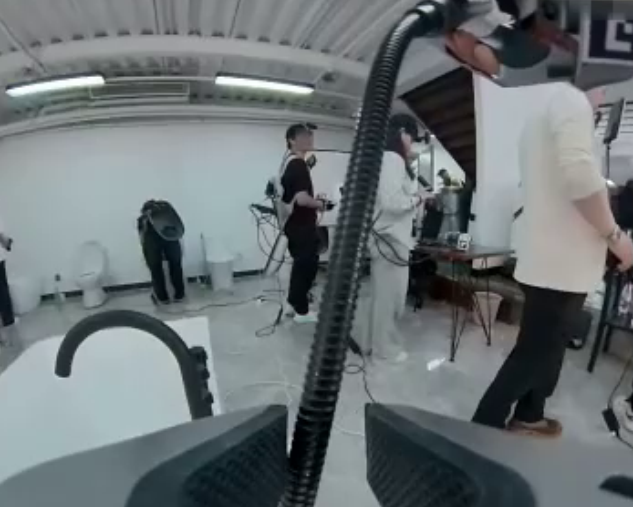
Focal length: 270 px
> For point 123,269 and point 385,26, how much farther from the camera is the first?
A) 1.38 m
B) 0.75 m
A) 1.38 m
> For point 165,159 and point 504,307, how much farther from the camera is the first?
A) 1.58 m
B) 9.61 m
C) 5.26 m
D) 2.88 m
A) 1.58 m
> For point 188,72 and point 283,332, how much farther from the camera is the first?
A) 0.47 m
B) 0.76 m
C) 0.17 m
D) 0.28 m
B) 0.76 m
